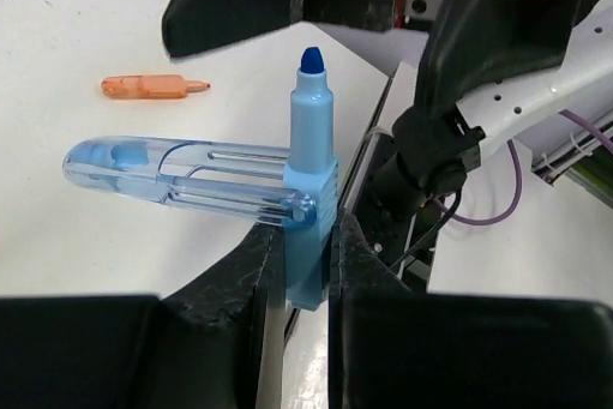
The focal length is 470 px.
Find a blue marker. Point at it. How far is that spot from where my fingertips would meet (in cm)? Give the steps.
Where the fingertips would meet: at (310, 221), depth: about 14.9 cm
Blue marker: at (312, 161), depth: about 11.8 cm
Ahead = object depth - fingertip depth = 11.8 - 14.9 = -3.1 cm
Right of the fingertips: about 0.2 cm
Down from the fingertips: about -1.8 cm
Straight-line distance = sqrt(ahead^2 + right^2 + down^2) = sqrt((-3.1)^2 + 0.2^2 + (-1.8)^2) = 3.6 cm
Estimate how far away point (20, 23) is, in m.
0.460
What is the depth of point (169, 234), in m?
0.408
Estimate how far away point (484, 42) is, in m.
0.115
